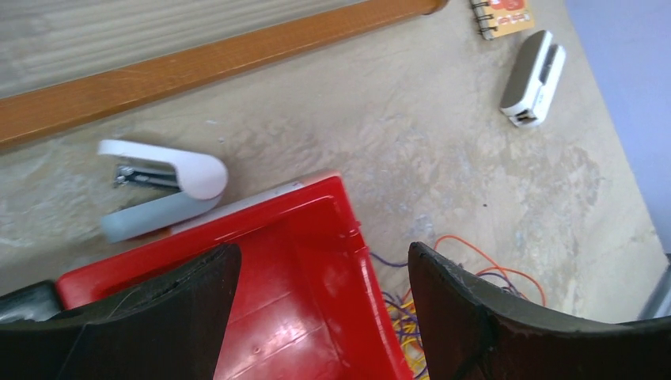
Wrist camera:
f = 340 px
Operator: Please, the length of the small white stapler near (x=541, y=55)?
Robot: ~10.1cm.
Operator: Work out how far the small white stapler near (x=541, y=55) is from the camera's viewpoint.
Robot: ~33.8cm.
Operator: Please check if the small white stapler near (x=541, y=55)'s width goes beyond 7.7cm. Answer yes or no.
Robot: No.
